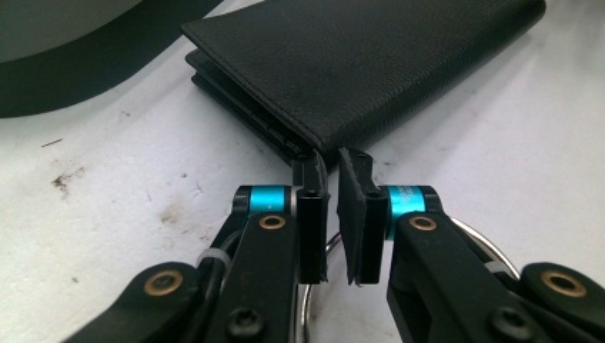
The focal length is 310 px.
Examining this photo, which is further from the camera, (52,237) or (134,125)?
(134,125)

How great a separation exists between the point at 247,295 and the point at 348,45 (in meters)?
0.12

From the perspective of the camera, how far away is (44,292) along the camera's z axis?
0.11 m

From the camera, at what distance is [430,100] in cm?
13.7

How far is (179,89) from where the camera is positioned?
0.16 meters

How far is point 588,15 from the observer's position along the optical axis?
8.13 inches

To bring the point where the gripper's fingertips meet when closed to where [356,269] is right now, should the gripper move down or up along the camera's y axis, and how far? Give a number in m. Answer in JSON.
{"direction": "down", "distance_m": 0.019}

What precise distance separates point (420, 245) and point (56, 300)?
12.7 cm

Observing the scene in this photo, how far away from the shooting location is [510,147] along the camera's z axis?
0.15 metres

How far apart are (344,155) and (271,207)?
0.03 meters

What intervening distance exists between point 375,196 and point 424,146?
0.286 ft

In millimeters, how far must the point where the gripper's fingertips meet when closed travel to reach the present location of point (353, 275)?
35

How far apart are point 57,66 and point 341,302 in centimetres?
15.5

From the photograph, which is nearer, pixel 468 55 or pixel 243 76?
pixel 243 76

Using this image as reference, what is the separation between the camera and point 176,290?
55mm

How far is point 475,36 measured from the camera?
0.518 feet

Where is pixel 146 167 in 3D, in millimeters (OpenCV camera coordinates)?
(-70, -2, 138)

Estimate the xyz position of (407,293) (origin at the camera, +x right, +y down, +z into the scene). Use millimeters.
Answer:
(24, 28, 71)

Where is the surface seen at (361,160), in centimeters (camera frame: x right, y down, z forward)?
(1.7, -0.3, 9.1)

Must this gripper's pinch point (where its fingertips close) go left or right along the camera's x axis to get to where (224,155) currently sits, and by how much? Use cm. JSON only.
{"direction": "left", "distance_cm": 4.6}

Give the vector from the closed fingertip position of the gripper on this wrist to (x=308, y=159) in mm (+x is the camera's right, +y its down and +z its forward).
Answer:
(-8, -11, -19)

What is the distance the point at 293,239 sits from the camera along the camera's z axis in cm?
6.6

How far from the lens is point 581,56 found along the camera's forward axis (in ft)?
0.62

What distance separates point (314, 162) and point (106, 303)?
0.305 ft
